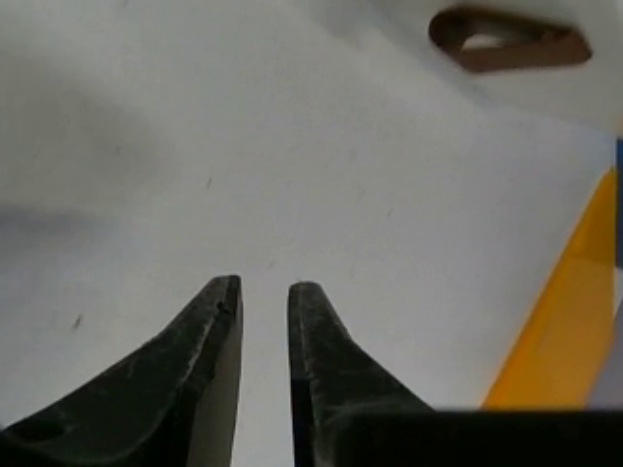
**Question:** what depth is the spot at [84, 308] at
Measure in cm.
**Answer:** 16.4 centimetres.

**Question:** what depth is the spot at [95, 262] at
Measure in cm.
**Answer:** 16.2 centimetres.

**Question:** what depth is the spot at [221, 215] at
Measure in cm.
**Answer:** 19.2 centimetres.

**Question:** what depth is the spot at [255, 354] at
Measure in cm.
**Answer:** 22.8 centimetres.

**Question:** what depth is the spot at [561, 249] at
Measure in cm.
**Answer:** 48.0 centimetres.

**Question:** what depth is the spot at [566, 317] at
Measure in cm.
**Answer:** 55.4 centimetres.

